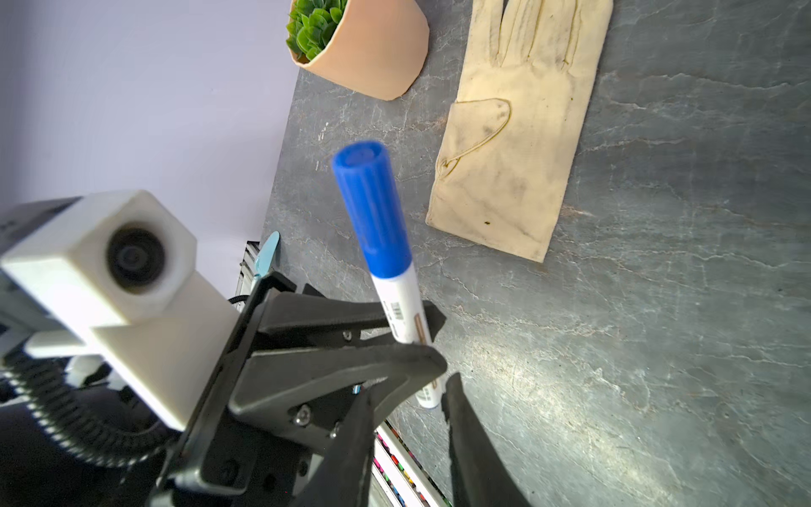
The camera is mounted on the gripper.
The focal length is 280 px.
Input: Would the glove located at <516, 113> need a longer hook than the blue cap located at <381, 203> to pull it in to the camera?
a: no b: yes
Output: b: yes
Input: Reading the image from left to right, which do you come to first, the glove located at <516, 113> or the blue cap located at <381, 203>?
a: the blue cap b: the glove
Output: a: the blue cap
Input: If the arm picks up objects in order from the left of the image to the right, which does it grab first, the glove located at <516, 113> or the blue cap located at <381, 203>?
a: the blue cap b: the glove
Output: a: the blue cap
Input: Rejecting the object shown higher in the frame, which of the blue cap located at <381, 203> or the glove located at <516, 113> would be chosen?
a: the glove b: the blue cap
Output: b: the blue cap
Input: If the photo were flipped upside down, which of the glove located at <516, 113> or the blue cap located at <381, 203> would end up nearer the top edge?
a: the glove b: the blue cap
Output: b: the blue cap
